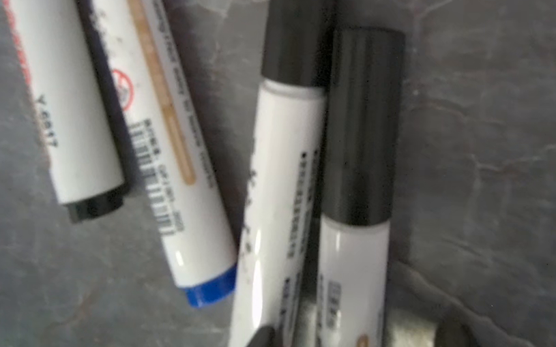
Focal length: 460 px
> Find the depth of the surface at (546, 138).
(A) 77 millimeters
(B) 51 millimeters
A
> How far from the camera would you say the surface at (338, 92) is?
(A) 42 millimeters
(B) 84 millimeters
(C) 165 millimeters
B
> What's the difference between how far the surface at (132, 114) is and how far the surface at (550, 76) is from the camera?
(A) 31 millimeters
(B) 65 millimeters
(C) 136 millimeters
A
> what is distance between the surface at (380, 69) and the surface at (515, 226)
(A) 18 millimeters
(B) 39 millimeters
B
